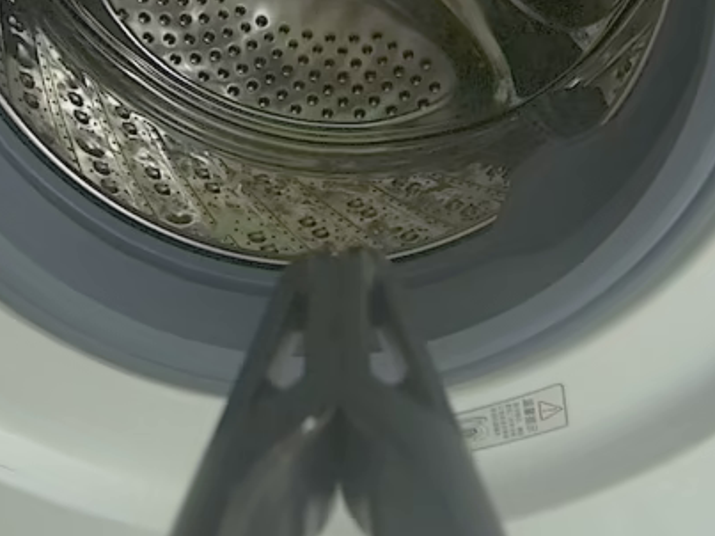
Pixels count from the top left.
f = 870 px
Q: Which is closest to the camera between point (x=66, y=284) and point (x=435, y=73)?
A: point (x=66, y=284)
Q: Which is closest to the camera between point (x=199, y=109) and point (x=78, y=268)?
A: point (x=78, y=268)
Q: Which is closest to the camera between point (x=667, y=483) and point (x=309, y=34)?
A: point (x=667, y=483)
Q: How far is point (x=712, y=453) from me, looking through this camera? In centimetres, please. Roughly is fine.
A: 38
